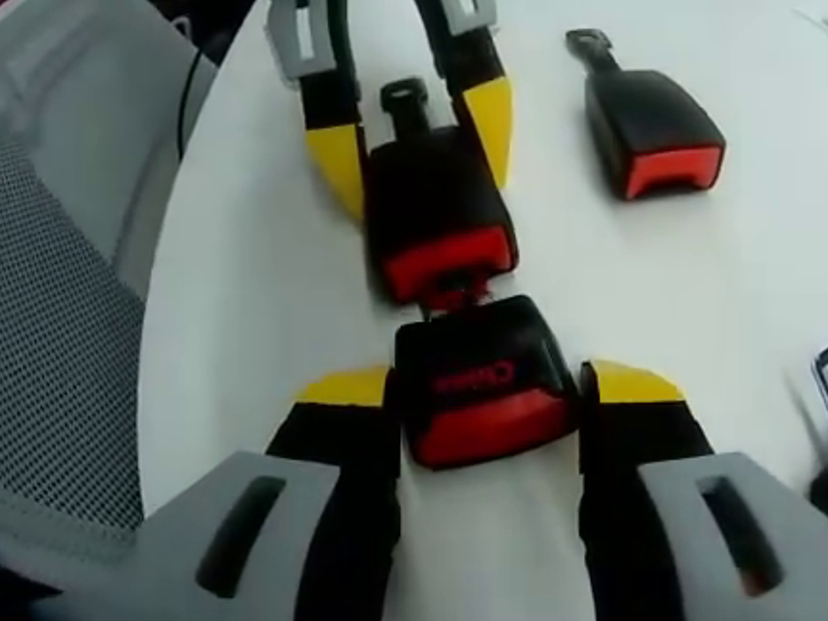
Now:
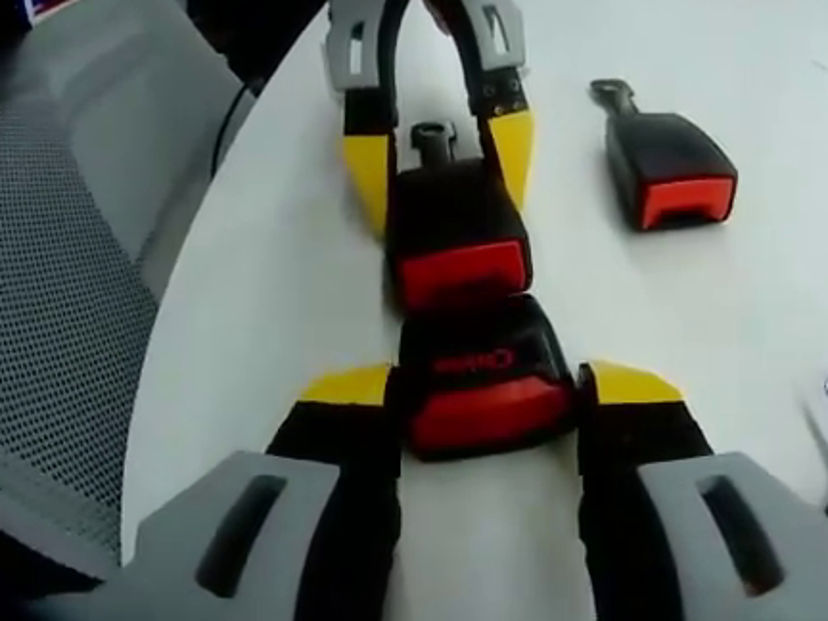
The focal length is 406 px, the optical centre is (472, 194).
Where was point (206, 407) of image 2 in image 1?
[205, 413]
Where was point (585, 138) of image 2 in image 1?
[564, 96]
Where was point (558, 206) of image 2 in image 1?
[539, 172]
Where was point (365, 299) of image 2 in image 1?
[348, 286]
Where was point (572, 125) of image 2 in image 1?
[548, 80]
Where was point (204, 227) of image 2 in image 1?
[176, 215]
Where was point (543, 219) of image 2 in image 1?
[524, 189]
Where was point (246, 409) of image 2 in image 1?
[244, 412]
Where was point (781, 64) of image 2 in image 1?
[762, 13]
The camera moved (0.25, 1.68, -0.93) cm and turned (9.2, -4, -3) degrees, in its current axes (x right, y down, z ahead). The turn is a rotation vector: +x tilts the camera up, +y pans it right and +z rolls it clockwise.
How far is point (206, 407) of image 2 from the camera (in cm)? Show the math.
In image 1: (205, 413)
Lens distortion: too large to triangulate
Depth ≈ 12.8 cm
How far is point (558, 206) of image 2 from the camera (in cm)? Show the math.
In image 1: (539, 172)
Lens distortion: small
Without the rotation = (539, 172) rotated by (-9.2, 4, 3) degrees = (568, 242)
Shift in y = 242 − 206 = 36 px
Pixels from centre = 242 − 194 = 48 px
Depth = (focal length × move down − pixels from centre × move ahead) / shift = (406 × 1.68 − 48 × (-0.93)) / 36 = (682.08 − (-44.64)) / 36 = 726.72 / 36 = 20.2 cm
